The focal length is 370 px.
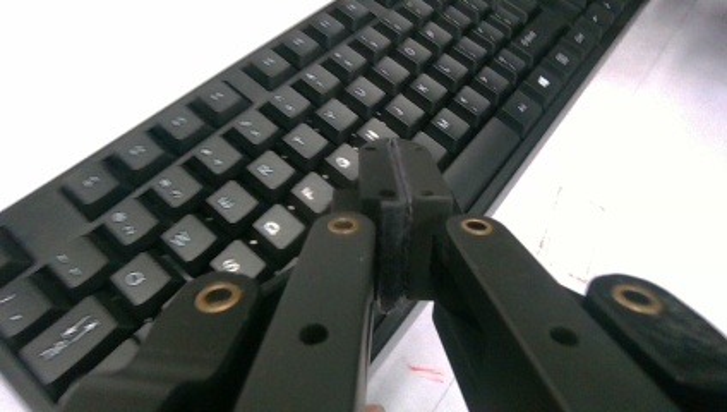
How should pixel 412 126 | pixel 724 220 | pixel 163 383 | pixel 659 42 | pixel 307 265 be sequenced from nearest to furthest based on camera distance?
1. pixel 163 383
2. pixel 307 265
3. pixel 412 126
4. pixel 724 220
5. pixel 659 42

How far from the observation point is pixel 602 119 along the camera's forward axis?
20.5 cm

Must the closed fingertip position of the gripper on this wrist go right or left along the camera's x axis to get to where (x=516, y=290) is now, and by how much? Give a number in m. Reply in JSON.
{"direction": "right", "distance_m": 0.021}

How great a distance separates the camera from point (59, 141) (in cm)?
15.8

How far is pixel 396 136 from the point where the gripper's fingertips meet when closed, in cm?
5.6

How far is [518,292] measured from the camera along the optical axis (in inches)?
2.41

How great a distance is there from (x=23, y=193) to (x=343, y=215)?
146 mm

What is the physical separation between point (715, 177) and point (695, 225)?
38mm

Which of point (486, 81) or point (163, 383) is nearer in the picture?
point (163, 383)

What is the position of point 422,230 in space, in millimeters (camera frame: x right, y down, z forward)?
(14, 6, 87)

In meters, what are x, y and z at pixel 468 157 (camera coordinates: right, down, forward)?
(0.045, -0.021, 0.159)

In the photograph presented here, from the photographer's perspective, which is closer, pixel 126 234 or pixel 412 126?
pixel 126 234

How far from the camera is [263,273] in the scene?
125 mm

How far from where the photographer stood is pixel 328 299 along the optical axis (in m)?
0.060

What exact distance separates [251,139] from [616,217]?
0.170m

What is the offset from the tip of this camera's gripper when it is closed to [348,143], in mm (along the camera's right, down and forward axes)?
(-11, -22, 51)

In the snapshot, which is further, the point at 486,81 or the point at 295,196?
the point at 486,81

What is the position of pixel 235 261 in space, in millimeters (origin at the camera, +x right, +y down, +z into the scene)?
(-43, 19, 125)

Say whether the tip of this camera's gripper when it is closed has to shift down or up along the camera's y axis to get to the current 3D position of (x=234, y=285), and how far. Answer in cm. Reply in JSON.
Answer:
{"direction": "down", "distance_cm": 1.9}

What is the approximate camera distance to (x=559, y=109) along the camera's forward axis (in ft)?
0.605

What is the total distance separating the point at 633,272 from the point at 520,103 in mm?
91

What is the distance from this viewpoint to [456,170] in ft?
0.508

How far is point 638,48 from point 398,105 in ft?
0.615

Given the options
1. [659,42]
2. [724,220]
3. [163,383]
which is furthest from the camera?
[659,42]

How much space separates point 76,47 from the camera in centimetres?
18.4

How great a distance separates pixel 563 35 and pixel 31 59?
0.905 feet

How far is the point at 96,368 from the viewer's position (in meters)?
0.107
